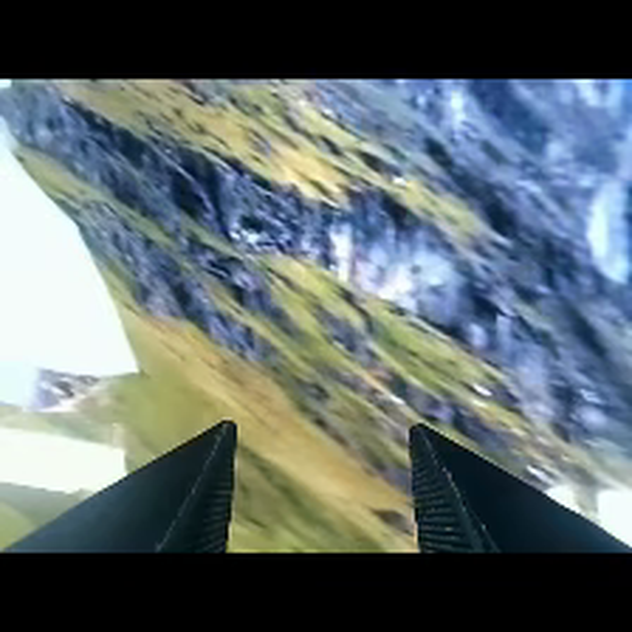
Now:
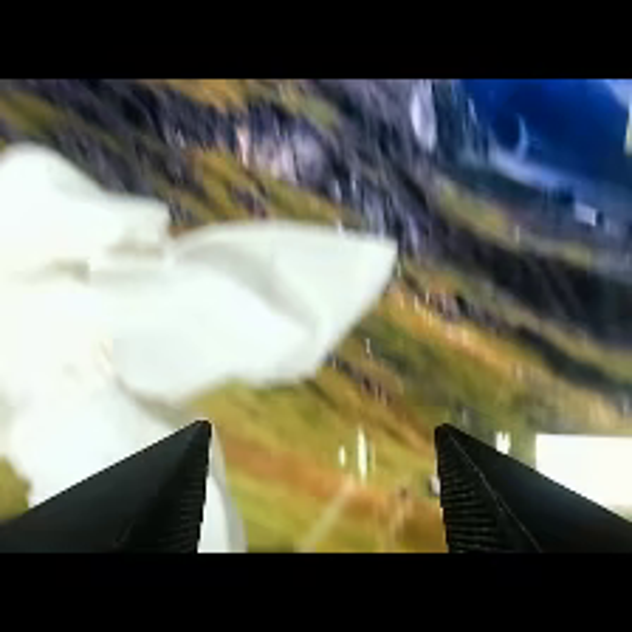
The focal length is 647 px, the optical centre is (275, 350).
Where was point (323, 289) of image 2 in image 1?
hidden
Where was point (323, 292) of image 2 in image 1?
hidden
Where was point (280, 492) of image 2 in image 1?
out of view
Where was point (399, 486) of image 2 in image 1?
out of view
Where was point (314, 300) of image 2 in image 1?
hidden
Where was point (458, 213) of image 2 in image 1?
out of view
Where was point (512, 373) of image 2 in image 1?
out of view
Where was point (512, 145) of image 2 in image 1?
out of view
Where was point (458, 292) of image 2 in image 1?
out of view
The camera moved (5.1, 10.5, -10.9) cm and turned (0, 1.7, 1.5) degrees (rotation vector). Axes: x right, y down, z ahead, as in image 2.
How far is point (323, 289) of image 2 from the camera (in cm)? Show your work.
Match in image 1: hidden, so can't triangulate
Depth by eye ≈ 46.0 cm
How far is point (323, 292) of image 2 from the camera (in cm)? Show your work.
Match in image 1: hidden, so can't triangulate
Depth by eye ≈ 46.0 cm
